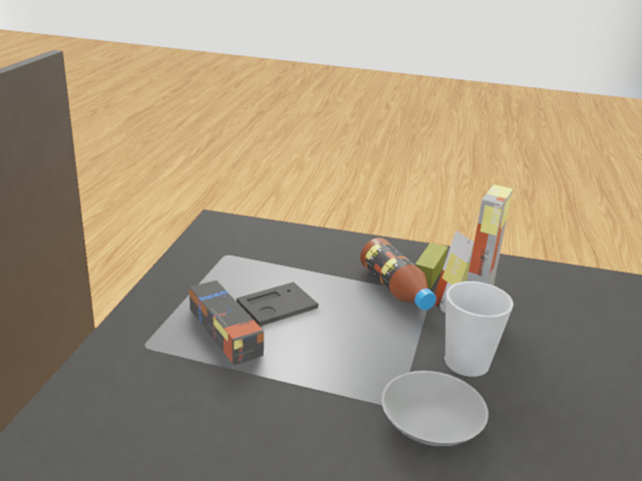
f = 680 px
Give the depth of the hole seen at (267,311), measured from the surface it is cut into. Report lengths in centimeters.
0.3 centimetres
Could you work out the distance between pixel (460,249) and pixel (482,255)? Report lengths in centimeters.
6.3 centimetres
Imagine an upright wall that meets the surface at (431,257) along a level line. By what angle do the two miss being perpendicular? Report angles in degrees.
0°
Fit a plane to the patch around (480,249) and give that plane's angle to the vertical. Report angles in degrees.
0°
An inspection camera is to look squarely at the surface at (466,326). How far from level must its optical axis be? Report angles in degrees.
7°
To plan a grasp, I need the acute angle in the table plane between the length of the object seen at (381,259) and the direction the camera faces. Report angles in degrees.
27°
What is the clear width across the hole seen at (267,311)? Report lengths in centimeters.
2.5 centimetres
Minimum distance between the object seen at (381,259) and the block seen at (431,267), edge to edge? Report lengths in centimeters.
0.7 centimetres
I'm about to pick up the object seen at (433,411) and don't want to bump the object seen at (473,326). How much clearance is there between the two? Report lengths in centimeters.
4.6 centimetres
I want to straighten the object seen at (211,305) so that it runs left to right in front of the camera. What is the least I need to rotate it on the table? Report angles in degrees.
58°
